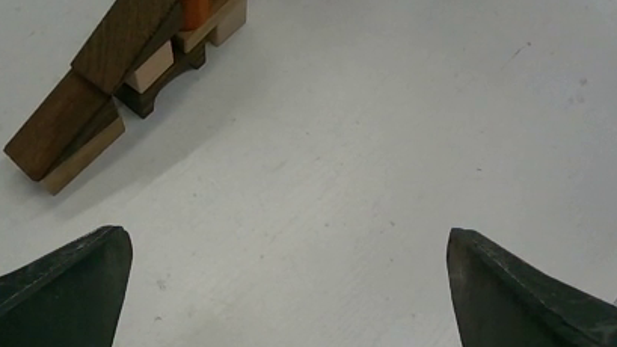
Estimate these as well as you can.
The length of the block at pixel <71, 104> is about 2.4in.
